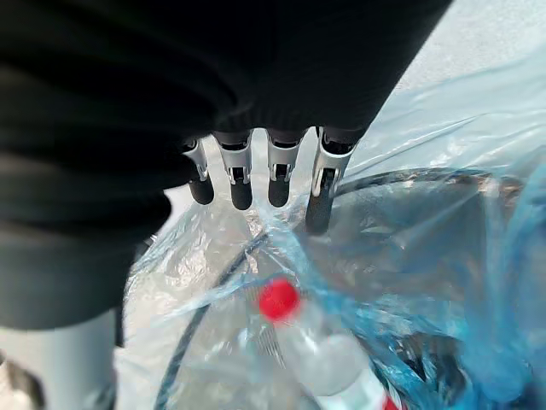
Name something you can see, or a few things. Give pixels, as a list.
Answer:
- clear bottle (317, 363)

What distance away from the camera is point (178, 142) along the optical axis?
6.1 centimetres

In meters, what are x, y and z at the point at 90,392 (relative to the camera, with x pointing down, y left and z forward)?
(0.054, 0.053, 0.078)

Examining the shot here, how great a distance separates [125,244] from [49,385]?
0.048 m

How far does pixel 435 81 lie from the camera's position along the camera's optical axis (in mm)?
170

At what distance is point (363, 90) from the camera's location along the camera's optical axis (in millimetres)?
66

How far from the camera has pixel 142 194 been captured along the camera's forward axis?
0.061 m

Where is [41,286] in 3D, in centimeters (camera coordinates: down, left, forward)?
(1.6, 5.2, 5.9)

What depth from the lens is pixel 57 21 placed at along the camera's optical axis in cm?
3.7

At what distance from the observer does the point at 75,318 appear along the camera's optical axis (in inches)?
2.64

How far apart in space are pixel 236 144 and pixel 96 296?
8.6cm

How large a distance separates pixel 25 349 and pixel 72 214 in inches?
1.61

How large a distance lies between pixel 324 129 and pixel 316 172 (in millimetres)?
39

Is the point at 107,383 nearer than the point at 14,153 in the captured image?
No

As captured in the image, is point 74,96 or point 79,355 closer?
point 74,96

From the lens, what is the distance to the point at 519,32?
0.509 ft

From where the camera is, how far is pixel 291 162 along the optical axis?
13.9 cm
